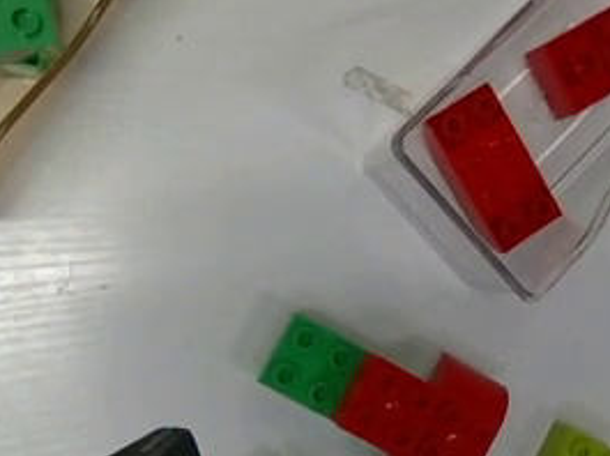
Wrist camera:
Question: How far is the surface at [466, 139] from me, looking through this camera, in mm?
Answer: 368 mm.

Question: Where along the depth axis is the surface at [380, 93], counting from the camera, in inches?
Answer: 15.2 in.

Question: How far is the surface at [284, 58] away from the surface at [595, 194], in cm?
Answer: 14.9 cm.

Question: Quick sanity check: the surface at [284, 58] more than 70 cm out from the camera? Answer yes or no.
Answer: No.

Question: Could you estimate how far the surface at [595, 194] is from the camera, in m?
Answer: 0.401 m.

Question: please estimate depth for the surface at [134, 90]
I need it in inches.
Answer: 14.6 in.

